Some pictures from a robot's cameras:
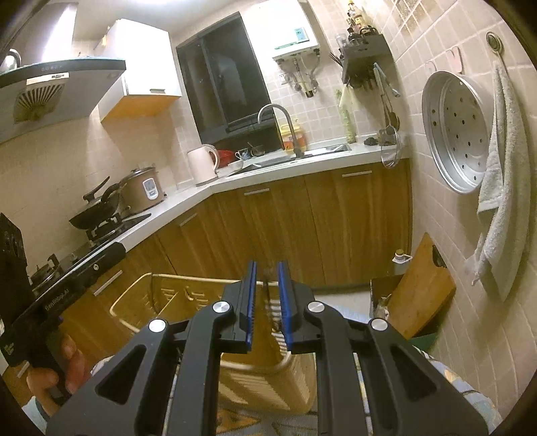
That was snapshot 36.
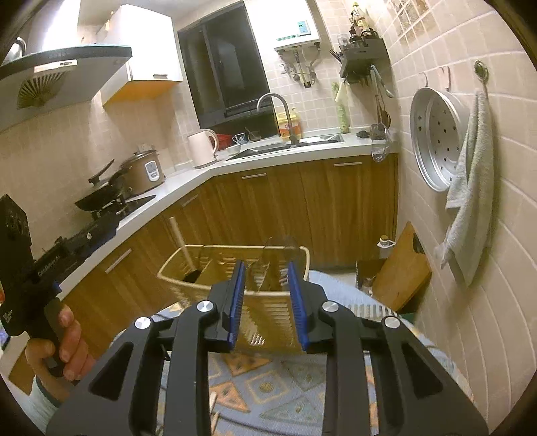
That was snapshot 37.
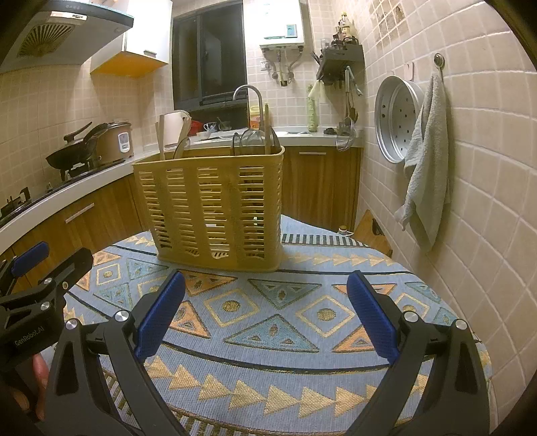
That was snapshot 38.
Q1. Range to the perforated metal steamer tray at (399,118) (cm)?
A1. Measured from the camera, the perforated metal steamer tray at (399,118) is 50.5 cm away.

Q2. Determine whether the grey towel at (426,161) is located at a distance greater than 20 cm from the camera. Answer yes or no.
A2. Yes.

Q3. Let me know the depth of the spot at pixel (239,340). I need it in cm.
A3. The scene depth at the spot at pixel (239,340) is 17.0 cm.

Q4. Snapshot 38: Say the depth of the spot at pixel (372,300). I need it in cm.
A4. The camera is separated from the spot at pixel (372,300) by 7.5 cm.

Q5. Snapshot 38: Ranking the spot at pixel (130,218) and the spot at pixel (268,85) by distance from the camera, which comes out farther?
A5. Comparing the spot at pixel (130,218) with the spot at pixel (268,85), the object at greater depth is the spot at pixel (268,85).

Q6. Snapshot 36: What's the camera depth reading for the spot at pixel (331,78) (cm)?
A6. From where the picture was taken, the spot at pixel (331,78) is about 114.3 cm away.

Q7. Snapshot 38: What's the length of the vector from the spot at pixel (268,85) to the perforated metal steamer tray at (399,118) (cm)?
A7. From the spot at pixel (268,85) to the perforated metal steamer tray at (399,118) it is 121.4 cm.

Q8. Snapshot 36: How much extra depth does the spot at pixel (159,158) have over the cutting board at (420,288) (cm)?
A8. Seen from the camera, the spot at pixel (159,158) lies further off than the cutting board at (420,288) by about 83.5 cm.

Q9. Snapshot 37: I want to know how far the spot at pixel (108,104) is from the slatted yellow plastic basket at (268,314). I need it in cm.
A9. distance from the spot at pixel (108,104) to the slatted yellow plastic basket at (268,314) is roughly 156.8 cm

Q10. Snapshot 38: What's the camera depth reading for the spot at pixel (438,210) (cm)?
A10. Along the camera's viewing axis, the spot at pixel (438,210) is 33.5 cm out.

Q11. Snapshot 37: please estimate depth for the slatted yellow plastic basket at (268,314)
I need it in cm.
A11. From the lens, the slatted yellow plastic basket at (268,314) is about 20.3 cm away.

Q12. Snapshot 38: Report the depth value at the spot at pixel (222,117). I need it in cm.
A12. The spot at pixel (222,117) lies at roughly 158.4 cm from the camera.

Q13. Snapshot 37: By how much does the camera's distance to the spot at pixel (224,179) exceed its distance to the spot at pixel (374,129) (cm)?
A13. The range offset of the spot at pixel (224,179) beyond the spot at pixel (374,129) is 27.3 cm.

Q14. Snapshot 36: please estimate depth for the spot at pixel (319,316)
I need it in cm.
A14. The spot at pixel (319,316) is at a depth of 7.3 cm.

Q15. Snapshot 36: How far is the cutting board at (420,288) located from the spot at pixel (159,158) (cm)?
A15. The distance of the cutting board at (420,288) from the spot at pixel (159,158) is about 183.4 cm.

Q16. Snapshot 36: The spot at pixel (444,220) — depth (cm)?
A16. In camera coordinates, the spot at pixel (444,220) has a depth of 48.8 cm.

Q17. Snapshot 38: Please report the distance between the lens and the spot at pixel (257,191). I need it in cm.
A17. The z-distance from the camera to the spot at pixel (257,191) is 21.2 cm.

